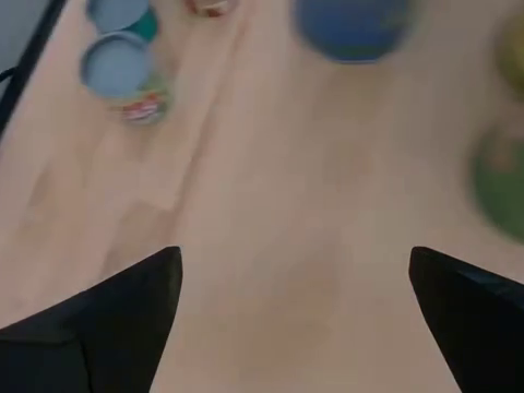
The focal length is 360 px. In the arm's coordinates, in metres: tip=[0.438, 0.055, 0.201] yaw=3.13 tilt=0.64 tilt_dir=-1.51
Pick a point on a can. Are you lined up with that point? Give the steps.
Can: at (121, 78)
Where the gripper would land if lowered straight down: (297, 273)
Offset right in the image: about -0.143 m
Offset up in the image: about 0.171 m
Image right, in the arm's axes = (cos(yaw), sin(yaw)) = (cos(3.13), sin(3.13)) = (-1.000, 0.012)
Image up, in the arm's axes = (-sin(yaw), cos(yaw)) = (-0.012, -1.000)
Move = offset right * image right + offset up * image up = -0.143 * (-1.000, 0.012) + 0.171 * (-0.012, -1.000) = (0.141, -0.173) m
New position = tip + move = (0.438, 0.055) + (0.141, -0.173) = (0.579, -0.118) m
Length of the move = sqrt(0.141^2 + (-0.173)^2) = 0.223 m
Lined up (within 0.02 m)? 0.223 >= 0.02, so no
